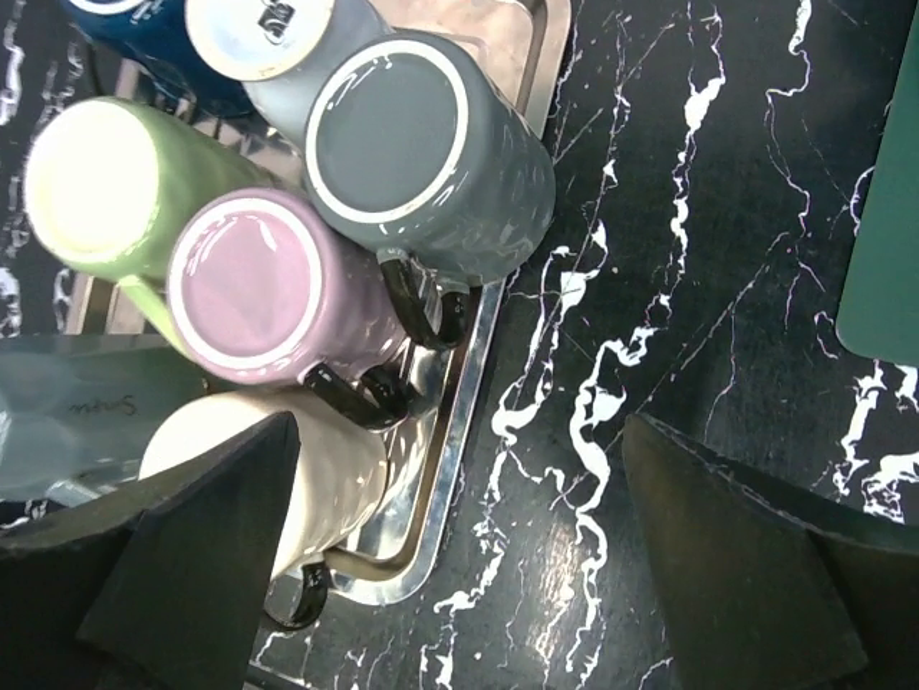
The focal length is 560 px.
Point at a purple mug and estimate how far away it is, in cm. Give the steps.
Pixel: (279, 302)
Edge pixels: (272, 384), (326, 225)
Size in pixels = √((326 − 272)² + (384 − 225)²) = 168 px
Real size ≈ 6.8 cm
Distance = focal length × real size / size in pixels = 560 × 6.8 / 168 = 22.7 cm
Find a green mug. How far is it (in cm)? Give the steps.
Pixel: (119, 173)
Edge pixels: (93, 273), (184, 122)
Size in pixels = √((184 − 93)² + (273 − 122)²) = 176 px
Real size ≈ 8.0 cm
Distance = focal length × real size / size in pixels = 560 × 8.0 / 176 = 25.5 cm
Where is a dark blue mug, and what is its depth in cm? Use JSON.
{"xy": [145, 29], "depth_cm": 25.2}
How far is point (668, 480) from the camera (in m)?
0.11
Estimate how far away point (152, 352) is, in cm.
30.3
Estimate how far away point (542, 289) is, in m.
0.29
